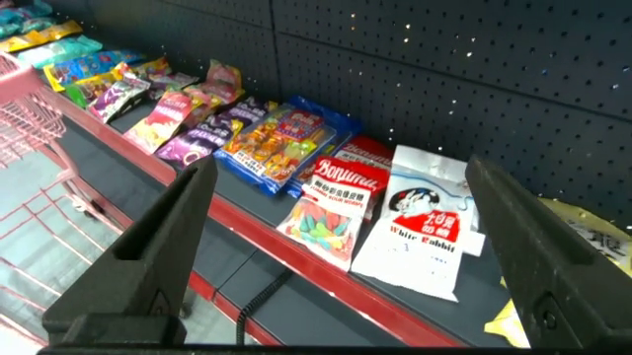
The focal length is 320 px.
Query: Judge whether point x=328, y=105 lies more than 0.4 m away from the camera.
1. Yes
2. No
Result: 1
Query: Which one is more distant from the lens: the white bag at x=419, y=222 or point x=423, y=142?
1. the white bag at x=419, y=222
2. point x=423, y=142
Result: 2
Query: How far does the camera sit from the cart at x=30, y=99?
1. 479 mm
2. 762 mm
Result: 1
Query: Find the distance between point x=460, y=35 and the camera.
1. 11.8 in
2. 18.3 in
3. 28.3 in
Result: 2
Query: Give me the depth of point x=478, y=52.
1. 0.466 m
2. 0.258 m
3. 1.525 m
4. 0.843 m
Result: 1
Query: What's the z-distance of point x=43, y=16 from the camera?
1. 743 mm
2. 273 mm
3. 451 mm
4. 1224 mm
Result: 4
